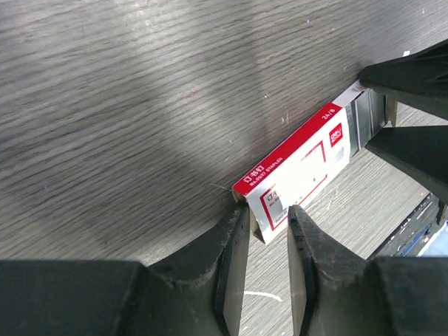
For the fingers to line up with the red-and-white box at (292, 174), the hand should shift 1.3 centimeters to the right.
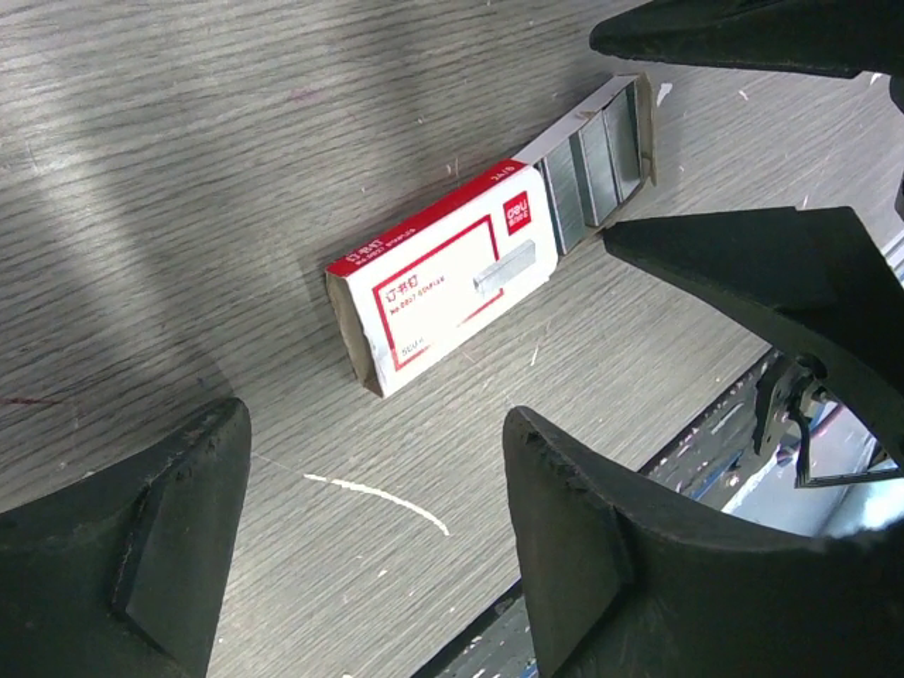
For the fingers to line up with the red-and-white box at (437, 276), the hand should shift 1.7 centimeters to the right.
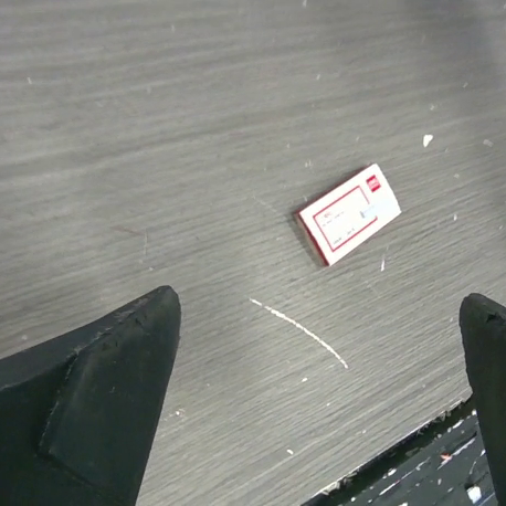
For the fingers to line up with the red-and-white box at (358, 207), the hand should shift 2.5 centimeters to the right.
